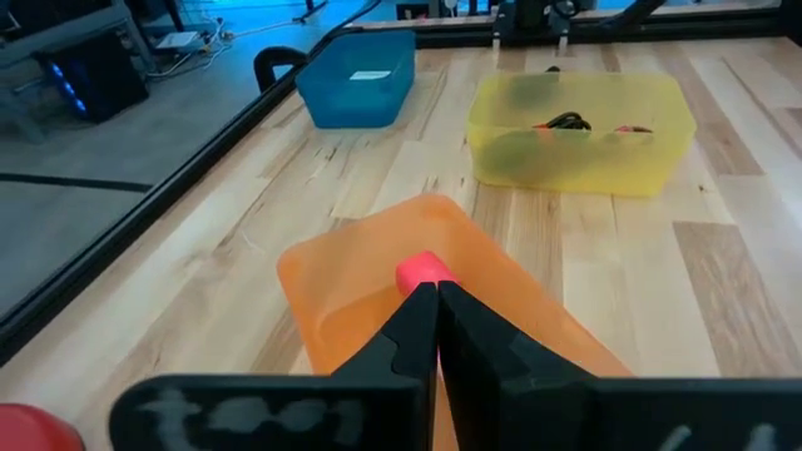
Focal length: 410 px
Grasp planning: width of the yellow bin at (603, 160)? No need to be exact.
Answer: 18 cm
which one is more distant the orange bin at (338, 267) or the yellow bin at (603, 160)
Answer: the yellow bin
